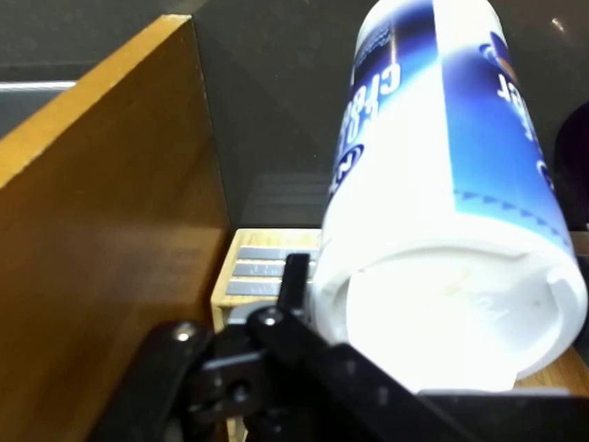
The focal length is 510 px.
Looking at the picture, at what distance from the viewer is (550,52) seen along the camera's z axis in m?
0.304

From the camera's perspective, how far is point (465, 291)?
129 mm

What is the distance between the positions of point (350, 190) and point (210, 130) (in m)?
0.240

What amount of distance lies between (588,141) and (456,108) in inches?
7.32

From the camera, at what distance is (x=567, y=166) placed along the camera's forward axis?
0.311 metres

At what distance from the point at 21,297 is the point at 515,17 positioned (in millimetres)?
291

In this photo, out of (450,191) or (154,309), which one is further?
(154,309)

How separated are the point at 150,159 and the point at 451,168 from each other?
0.177m

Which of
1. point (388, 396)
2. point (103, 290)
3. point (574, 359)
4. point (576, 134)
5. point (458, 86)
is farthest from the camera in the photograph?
point (574, 359)

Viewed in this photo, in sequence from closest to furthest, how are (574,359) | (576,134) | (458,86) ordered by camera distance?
(458,86)
(576,134)
(574,359)

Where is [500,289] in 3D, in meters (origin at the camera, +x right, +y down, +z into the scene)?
(0.053, 0.018, 0.127)

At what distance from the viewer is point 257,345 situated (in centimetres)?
11.2

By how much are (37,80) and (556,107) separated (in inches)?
13.85

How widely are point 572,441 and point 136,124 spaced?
223 millimetres

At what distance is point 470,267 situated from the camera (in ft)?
0.406

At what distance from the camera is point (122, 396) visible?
95 millimetres

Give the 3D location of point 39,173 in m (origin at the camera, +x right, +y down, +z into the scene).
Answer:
(-0.085, -0.016, 0.179)

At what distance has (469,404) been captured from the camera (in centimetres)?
9.1

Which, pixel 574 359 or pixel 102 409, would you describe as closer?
pixel 102 409

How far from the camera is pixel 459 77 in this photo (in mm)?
168

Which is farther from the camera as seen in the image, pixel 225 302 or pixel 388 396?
pixel 225 302

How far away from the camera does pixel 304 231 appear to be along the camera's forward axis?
0.404m

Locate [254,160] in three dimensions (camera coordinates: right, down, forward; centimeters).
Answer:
(-2.9, -4.5, 38.2)
